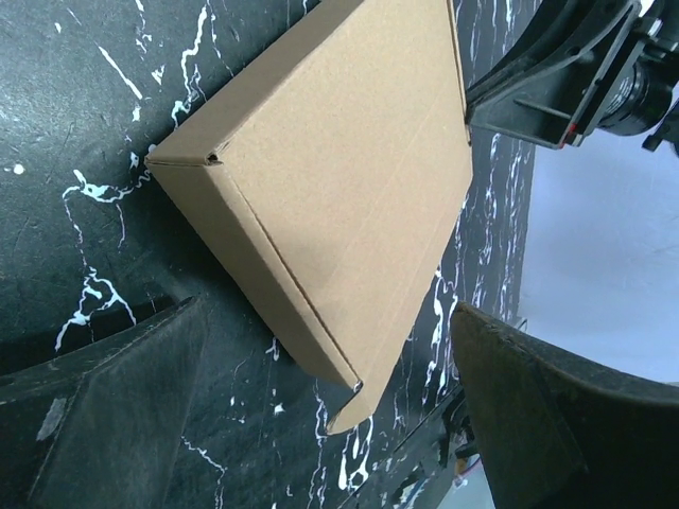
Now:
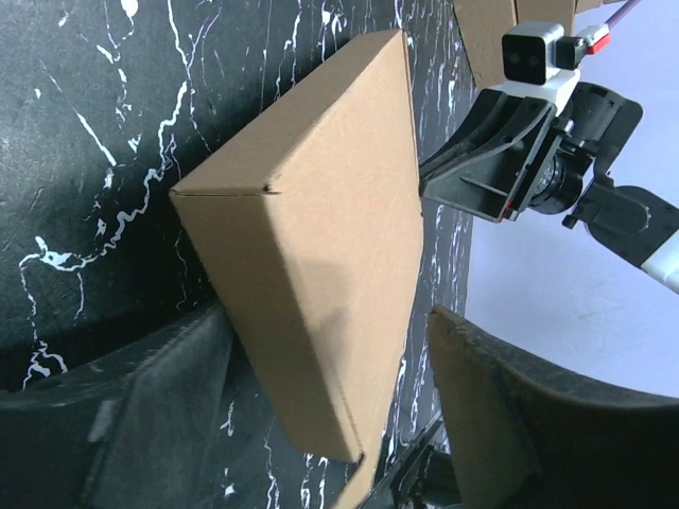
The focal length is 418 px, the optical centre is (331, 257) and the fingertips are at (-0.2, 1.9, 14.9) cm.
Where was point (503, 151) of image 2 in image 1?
[567, 65]
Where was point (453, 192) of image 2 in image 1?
[506, 117]
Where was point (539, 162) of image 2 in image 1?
[613, 76]
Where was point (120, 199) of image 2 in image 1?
[150, 133]
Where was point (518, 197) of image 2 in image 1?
[584, 119]
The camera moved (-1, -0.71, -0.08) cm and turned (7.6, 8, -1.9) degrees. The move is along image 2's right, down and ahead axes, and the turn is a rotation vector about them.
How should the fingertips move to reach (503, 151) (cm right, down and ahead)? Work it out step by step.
In image 1: (567, 65)
Lens distortion: small, but there's too little parallax to triangulate reliably
Estimated depth ≈ 32.4 cm
Right of the camera = (x - centre x) × depth / focal length = (503 - 331) × 32.4 / 418 = 13.3 cm
Down from the camera = (y - centre y) × depth / focal length = (151 - 257) × 32.4 / 418 = -8.2 cm
From the fingertips = (right, down, depth) - fingertips = (13.3, -8.2, 32.4) - (-0.2, 1.9, 14.9) = (13.5, -10.1, 17.5) cm
Is that point where the fingertips would close? no
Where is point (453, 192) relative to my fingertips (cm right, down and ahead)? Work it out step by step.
In image 1: (506, 117)
Lens distortion: small
Corrected for the turn = (506, 117) rotated by (-7.6, -8, 1.9) degrees = (440, 186)
Parallax in x = 440 - 453 = -13 px
Pixels from centre = 440 - 331 = 109 px
Depth = (focal length × move right - pixels from centre × move ahead) / parallax = (418 × (-1) - 109 × (-0.08)) / (-13) = (-418 - (-8.72)) / (-13) = -409.28 / (-13) = 31.5 cm
Right of the camera = (x - centre x) × depth / focal length = (453 - 331) × 31.5 / 418 = 9.2 cm
Down from the camera = (y - centre y) × depth / focal length = (192 - 257) × 31.5 / 418 = -4.9 cm
From the fingertips = (right, down, depth) - fingertips = (9.2, -4.9, 31.5) - (-0.2, 1.9, 14.9) = (9.4, -6.8, 16.6) cm
Is that point where the fingertips would close? no
